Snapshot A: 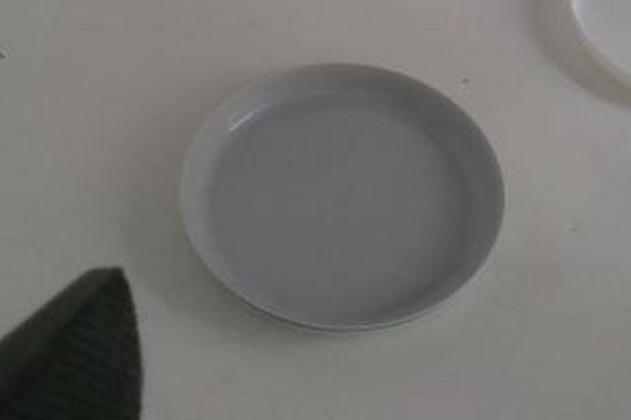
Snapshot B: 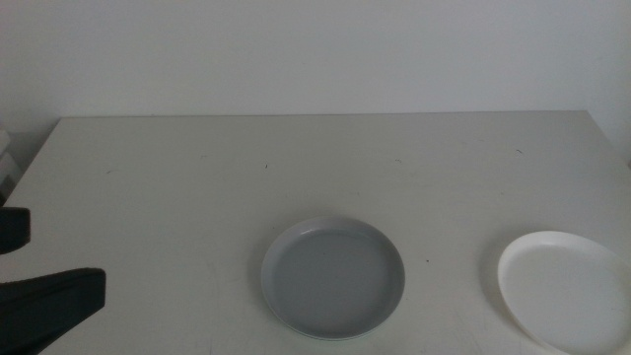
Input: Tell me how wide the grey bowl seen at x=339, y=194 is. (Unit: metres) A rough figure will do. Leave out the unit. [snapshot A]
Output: 0.18
